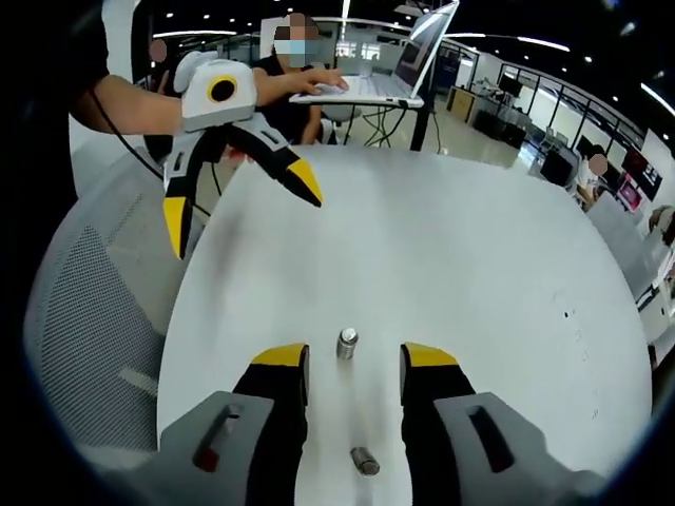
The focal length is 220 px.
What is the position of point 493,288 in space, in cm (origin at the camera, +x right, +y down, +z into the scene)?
(20.9, 5.5, 26.6)

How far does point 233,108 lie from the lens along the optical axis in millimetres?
162

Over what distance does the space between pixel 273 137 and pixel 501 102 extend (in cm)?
561.5

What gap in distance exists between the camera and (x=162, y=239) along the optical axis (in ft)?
0.76

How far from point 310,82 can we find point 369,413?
557 mm

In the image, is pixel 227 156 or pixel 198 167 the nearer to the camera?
pixel 198 167

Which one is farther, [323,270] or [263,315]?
[323,270]

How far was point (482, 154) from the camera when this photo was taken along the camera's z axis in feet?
8.95

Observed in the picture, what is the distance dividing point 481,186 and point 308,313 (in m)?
0.49

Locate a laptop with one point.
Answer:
(416, 53)

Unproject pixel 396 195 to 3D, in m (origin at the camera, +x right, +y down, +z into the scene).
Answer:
(0.089, -0.097, 0.386)

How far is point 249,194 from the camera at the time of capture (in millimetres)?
364

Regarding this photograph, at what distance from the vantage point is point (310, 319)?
0.23 meters

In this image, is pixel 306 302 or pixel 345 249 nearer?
pixel 306 302

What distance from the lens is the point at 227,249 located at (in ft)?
0.92

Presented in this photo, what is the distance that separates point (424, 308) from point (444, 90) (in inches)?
230.94

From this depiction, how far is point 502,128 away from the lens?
11.291 ft

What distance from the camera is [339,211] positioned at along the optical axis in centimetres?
34.5
